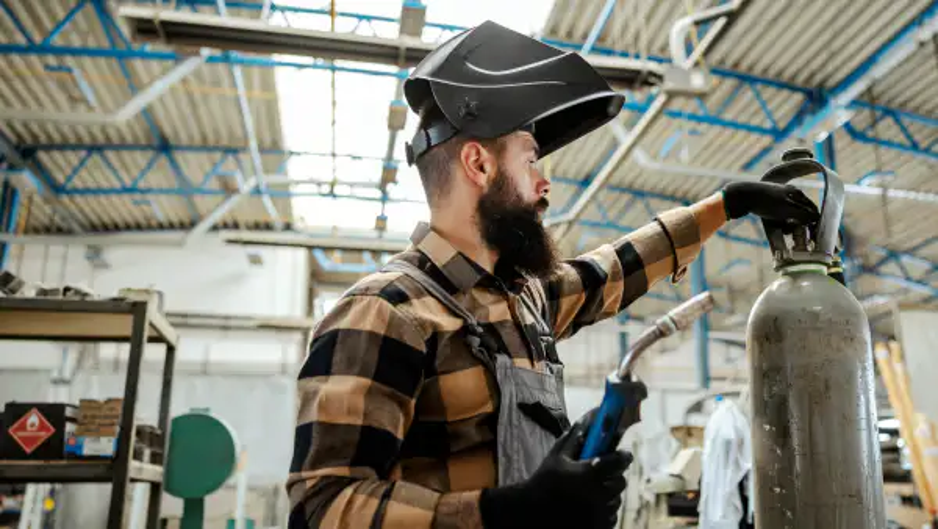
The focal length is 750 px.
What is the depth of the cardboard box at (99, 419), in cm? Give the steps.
Edges: (76, 416), (121, 416)
True size ≈ 19.0 cm
Apparent size = 121 − 76 = 45 px
Distance from the camera = focal length × true size / apparent size = 750 × 19.0 / 45 = 316.7 cm
